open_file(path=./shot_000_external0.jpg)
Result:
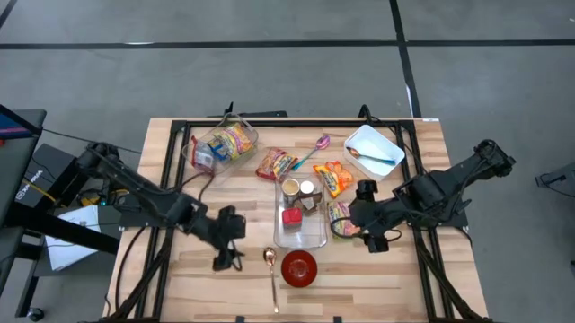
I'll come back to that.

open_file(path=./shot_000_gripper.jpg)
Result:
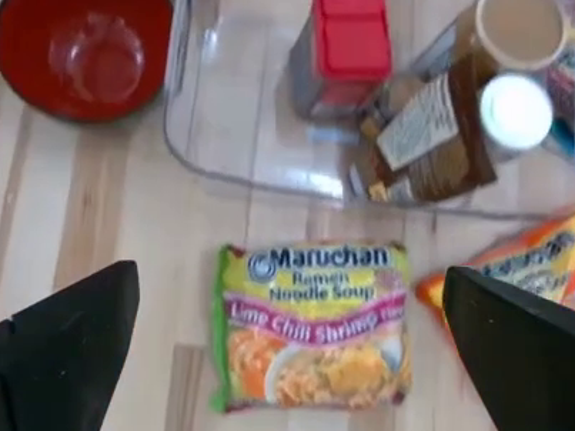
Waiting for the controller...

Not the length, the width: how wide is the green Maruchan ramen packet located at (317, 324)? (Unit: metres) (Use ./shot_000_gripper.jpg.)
0.127 m.

